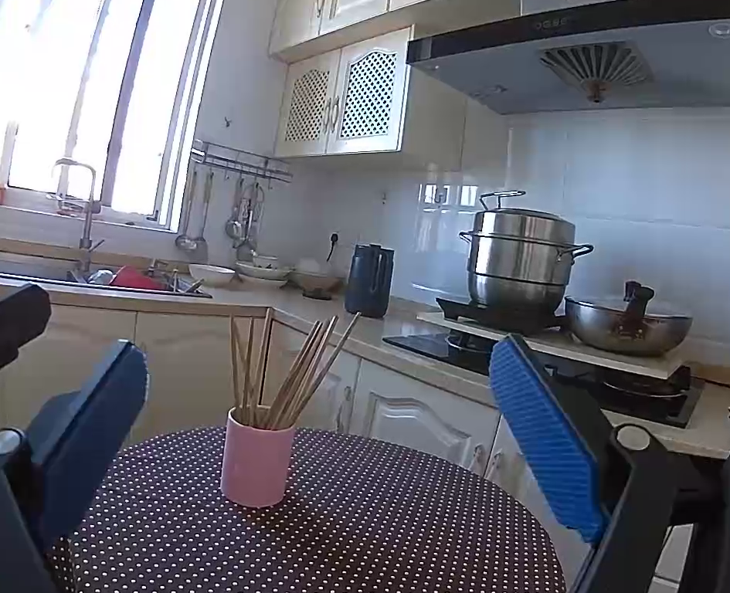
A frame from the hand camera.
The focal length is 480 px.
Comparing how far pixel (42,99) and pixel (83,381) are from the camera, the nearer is pixel (83,381).
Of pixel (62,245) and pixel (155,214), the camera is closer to pixel (62,245).
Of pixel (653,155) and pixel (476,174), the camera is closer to pixel (653,155).
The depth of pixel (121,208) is 1.67 m.
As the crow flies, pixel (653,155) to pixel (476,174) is 0.65 m.
